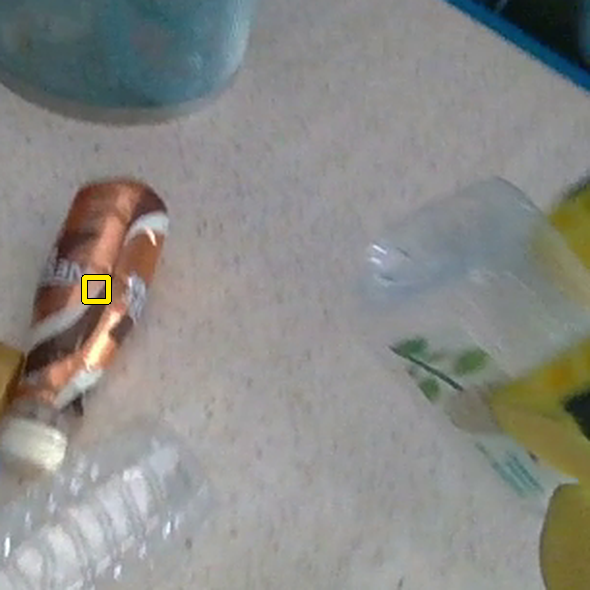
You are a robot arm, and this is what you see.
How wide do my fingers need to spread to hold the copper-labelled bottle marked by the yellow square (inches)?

It measures about 1.9 inches.

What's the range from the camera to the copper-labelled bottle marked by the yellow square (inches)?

Somewhere near 15.5 inches.

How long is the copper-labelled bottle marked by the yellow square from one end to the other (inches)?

I'd put the copper-labelled bottle marked by the yellow square at 6.5 inches.

